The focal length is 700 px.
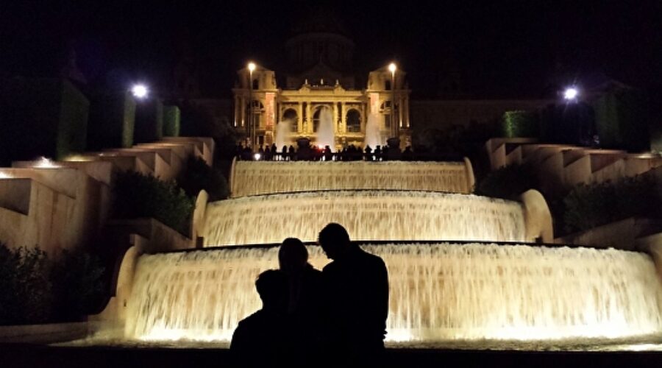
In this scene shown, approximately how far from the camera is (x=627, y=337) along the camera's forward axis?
10.2 m

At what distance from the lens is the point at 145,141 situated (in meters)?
21.7

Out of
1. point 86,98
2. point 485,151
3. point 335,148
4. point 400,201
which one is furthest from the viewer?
point 335,148

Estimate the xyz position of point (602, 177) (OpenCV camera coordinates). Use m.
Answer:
(6.21, -0.16, 15.97)

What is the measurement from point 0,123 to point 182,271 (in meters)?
6.72

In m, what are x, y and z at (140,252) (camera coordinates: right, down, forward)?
(-3.33, 1.19, 12.25)

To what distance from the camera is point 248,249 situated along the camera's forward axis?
10.9 meters

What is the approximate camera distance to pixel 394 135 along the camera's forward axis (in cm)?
5719

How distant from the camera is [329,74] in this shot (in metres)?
62.5

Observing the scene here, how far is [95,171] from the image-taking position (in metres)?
13.4

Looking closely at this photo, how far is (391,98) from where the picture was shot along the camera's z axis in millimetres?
58656

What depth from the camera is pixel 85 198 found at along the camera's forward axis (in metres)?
12.1

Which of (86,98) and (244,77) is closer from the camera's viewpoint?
(86,98)

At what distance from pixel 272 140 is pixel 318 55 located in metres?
13.6

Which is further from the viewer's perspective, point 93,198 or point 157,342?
point 93,198

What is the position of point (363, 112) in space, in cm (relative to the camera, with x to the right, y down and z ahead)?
(274, -593, 5838)

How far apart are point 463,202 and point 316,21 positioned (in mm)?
55389

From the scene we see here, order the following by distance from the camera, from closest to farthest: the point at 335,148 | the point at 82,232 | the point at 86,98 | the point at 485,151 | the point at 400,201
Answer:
the point at 82,232 < the point at 400,201 < the point at 86,98 < the point at 485,151 < the point at 335,148

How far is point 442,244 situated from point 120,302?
5172 millimetres

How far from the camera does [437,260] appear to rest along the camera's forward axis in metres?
10.7

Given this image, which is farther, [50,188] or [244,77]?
[244,77]

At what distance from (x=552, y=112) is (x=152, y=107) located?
13248mm

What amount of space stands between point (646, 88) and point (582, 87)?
3812 cm
